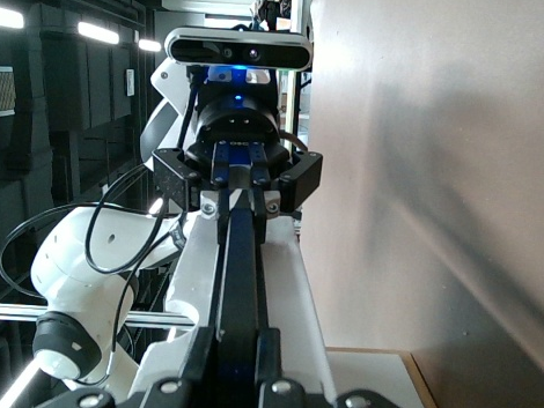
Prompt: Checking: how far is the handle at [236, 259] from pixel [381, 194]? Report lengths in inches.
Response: approximately 15.8 in

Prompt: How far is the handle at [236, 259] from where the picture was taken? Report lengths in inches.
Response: approximately 7.5 in

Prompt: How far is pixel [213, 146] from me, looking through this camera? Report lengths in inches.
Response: approximately 12.6 in

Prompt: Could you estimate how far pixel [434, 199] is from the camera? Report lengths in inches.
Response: approximately 15.3 in

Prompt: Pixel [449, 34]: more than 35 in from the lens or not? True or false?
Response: false

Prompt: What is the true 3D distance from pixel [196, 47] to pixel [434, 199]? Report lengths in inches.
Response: approximately 9.3 in

